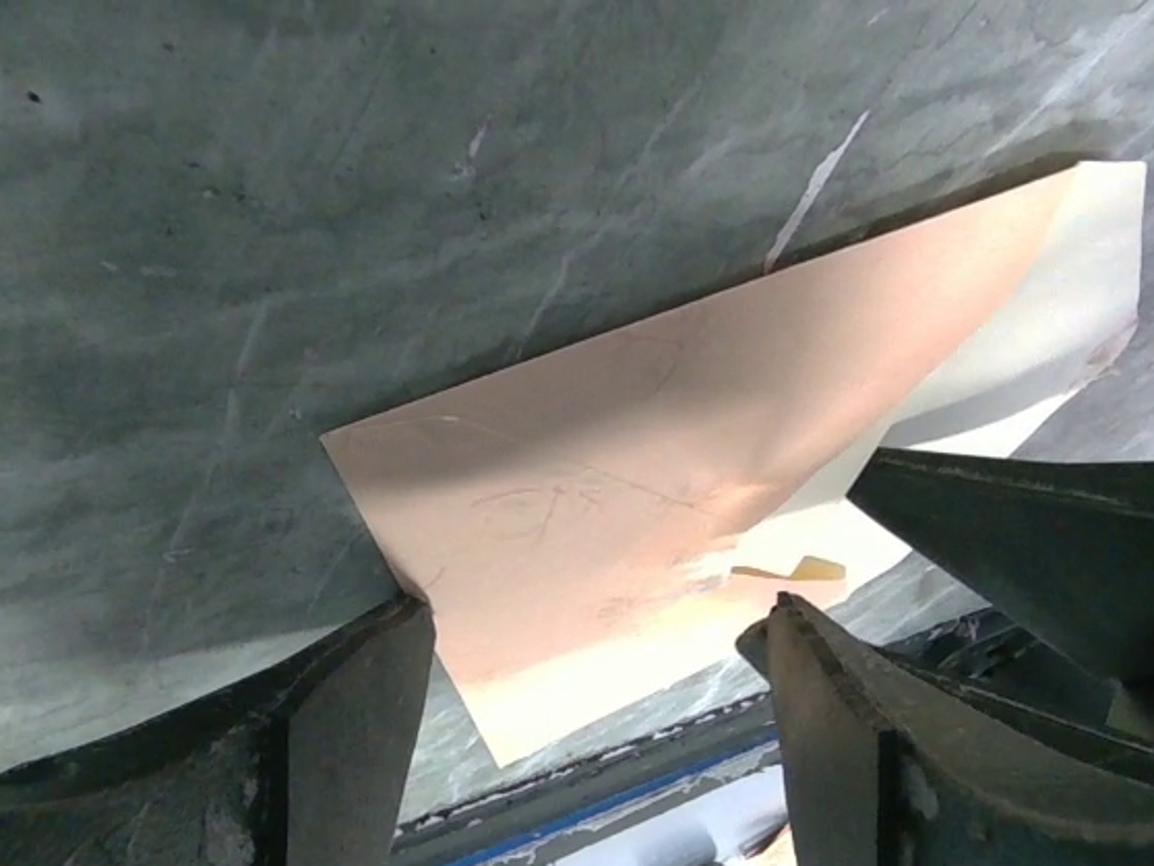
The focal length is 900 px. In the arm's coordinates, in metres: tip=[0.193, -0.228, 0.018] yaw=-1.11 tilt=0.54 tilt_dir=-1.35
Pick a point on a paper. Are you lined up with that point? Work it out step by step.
Paper: at (565, 490)
Going straight down, the gripper lands at: (556, 549)
Error right in the image ≈ 0.003 m
Error up in the image ≈ 0.017 m
Image right, in the arm's axes = (cos(yaw), sin(yaw)) = (cos(-1.11), sin(-1.11)) = (0.445, -0.896)
Image up, in the arm's axes = (-sin(yaw), cos(yaw)) = (0.896, 0.445)
Move = error right × image right + error up × image up = 0.003 × (0.445, -0.896) + 0.017 × (0.896, 0.445) = (0.017, 0.005) m
New position = tip + move = (0.193, -0.228) + (0.017, 0.005) = (0.210, -0.223) m
Distance to move = √(0.017² + 0.005²) = 0.018 m
Lined up (within 0.02 m)? 0.018 < 0.02, so yes
